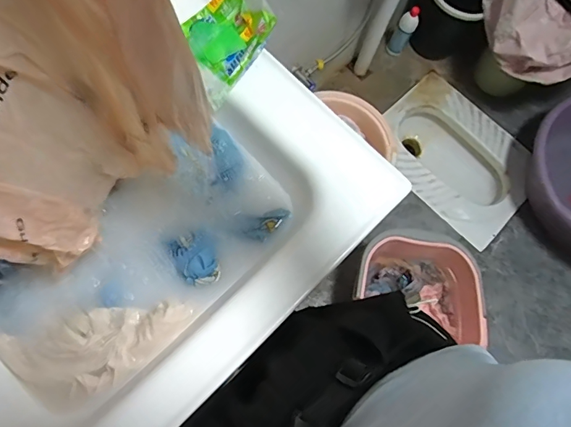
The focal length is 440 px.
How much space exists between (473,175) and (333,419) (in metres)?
1.488

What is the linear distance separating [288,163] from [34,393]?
40.0cm

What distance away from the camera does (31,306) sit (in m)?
0.528

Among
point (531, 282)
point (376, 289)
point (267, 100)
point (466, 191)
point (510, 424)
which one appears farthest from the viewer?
point (466, 191)

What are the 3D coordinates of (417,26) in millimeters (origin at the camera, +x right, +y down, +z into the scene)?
(451, -640, 1505)

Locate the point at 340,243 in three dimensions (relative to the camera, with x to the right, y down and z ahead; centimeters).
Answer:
(7.1, 3.9, 56.9)

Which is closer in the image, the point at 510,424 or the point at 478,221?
the point at 510,424

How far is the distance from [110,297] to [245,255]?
0.172 m

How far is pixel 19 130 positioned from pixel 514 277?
1.411 meters

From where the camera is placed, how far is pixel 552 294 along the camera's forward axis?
1.365 meters

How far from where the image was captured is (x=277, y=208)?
59.3 cm

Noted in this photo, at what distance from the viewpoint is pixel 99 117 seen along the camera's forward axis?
422mm

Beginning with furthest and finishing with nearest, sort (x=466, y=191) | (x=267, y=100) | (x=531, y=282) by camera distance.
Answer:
(x=466, y=191)
(x=531, y=282)
(x=267, y=100)

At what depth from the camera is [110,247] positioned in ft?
1.818

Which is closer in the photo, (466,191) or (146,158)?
(146,158)

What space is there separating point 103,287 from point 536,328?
1264mm

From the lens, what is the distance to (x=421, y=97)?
5.366 feet

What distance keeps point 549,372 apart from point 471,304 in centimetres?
108.0

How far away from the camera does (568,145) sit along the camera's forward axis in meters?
1.348

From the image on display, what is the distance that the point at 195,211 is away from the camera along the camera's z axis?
581 millimetres

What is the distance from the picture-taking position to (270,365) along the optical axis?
46.2 cm

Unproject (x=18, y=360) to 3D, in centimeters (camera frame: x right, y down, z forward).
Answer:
(-30.4, 16.7, 50.0)

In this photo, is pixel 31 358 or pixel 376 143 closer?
pixel 31 358
